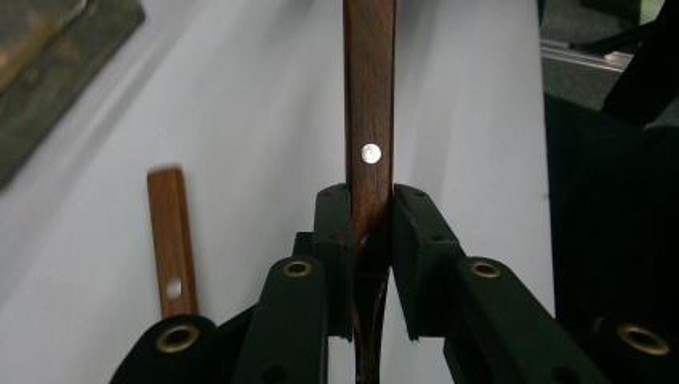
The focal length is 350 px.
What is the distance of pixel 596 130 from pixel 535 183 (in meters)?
0.16

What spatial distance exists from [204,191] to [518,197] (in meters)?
0.16

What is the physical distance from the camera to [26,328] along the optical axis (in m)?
0.14

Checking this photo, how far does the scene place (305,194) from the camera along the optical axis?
17.4 cm

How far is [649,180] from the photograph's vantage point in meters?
0.26

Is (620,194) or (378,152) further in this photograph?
(620,194)

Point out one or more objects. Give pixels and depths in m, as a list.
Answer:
- wooden-handled utensil (369,120): 0.092 m

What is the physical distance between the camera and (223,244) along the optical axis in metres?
0.16

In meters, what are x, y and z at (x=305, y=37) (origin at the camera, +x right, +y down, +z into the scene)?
(-0.023, -0.102, 0.229)

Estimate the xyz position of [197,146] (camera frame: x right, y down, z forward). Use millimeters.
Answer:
(-76, -24, 186)

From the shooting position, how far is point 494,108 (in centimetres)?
20.5

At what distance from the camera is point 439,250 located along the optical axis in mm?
73

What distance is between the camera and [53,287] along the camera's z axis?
0.15 meters

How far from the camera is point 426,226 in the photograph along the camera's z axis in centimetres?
7.9

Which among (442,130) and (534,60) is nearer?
(442,130)

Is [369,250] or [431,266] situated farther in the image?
[369,250]

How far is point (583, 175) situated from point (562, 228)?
0.05m

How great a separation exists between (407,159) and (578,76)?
1.04 m
